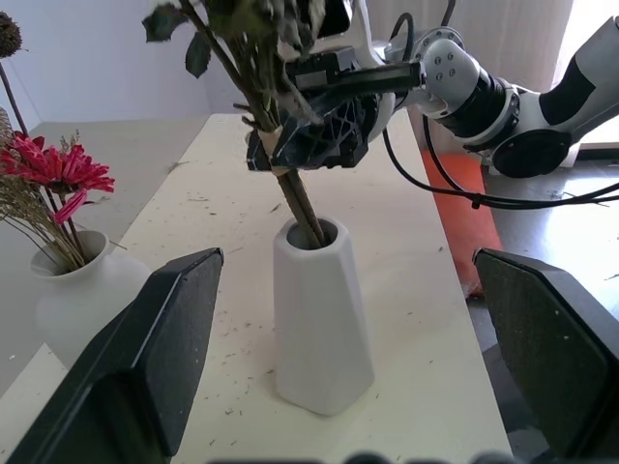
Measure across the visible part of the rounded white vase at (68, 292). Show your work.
Actual span ≈ 6.5 cm
Edge pixels: (37, 326), (112, 246)
Span in pixels = √((112 − 37)² + (326 − 246)²) = 110 px
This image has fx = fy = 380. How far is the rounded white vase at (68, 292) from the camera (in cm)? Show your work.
Distance from the camera = focal length × actual span ÷ span in pixels = 380 × 6.5 ÷ 110 = 22.5 cm
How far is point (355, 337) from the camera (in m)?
0.247
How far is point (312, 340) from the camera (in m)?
0.232
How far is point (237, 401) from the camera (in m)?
0.290
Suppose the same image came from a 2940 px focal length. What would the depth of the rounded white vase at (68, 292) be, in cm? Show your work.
Distance from the camera = focal length × actual span ÷ span in pixels = 2940 × 6.5 ÷ 110 = 173.7 cm
